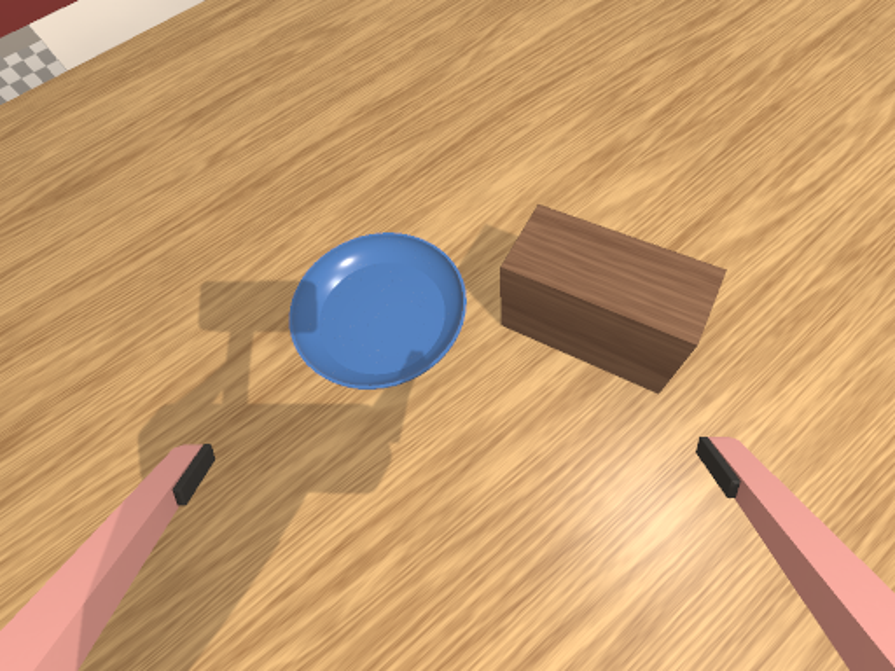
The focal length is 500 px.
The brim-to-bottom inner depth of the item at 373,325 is 16mm.
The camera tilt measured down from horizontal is 63°.
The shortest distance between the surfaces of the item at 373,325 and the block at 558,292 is 23mm.
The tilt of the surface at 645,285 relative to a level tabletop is 0°.
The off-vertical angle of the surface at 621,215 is 90°.
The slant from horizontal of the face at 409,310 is 0°.
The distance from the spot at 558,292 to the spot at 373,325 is 140mm.
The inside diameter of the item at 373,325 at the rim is 121mm.
